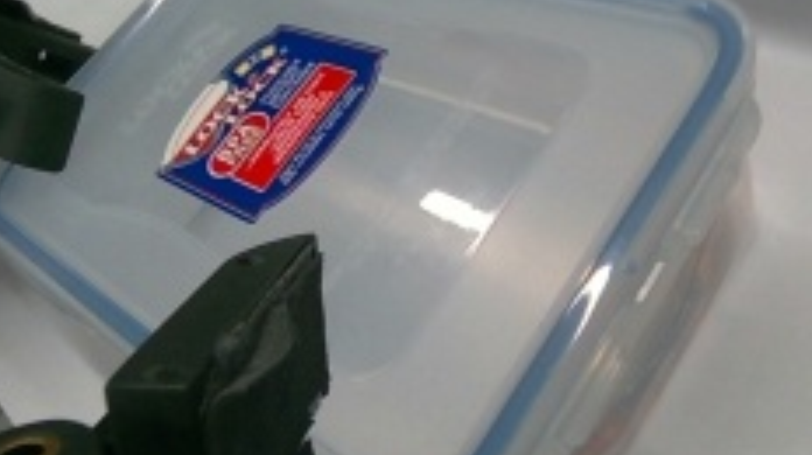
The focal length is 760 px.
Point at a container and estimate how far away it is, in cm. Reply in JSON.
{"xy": [474, 113], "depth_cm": 15.8}
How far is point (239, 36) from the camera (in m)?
0.20
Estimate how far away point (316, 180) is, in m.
0.17
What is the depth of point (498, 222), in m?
0.14
